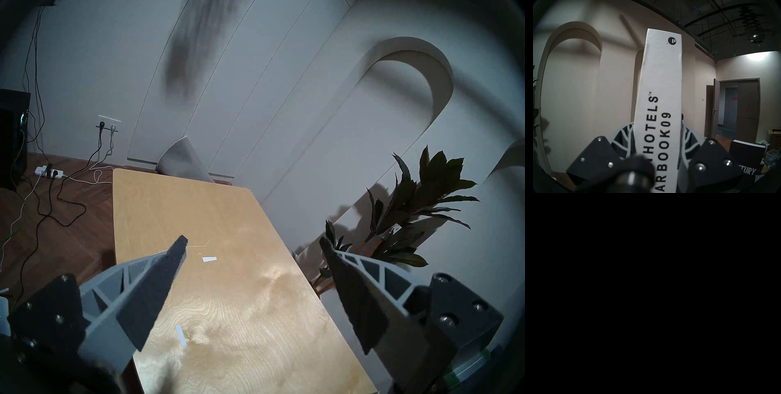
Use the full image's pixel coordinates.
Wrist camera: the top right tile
<question>Need depth of the surface at (x=716, y=27) from the camera.</question>
<answer>It's roughly 266 cm from the lens.</answer>
<question>Between the surface at (x=733, y=63) and the surface at (x=586, y=99), how far is it?</question>
<answer>It comes to 441 cm.</answer>
<question>which one closer to camera, the surface at (x=621, y=96) or the surface at (x=733, y=63)?</question>
<answer>The surface at (x=621, y=96) is closer.</answer>
<question>Taking depth into account, what's the distance between the surface at (x=621, y=96) and the surface at (x=718, y=49)?</question>
<answer>Roughly 582 cm in a straight line.</answer>
<question>Guess how far the surface at (x=584, y=129) is from the lens.</question>
<answer>Somewhere near 121 cm.</answer>
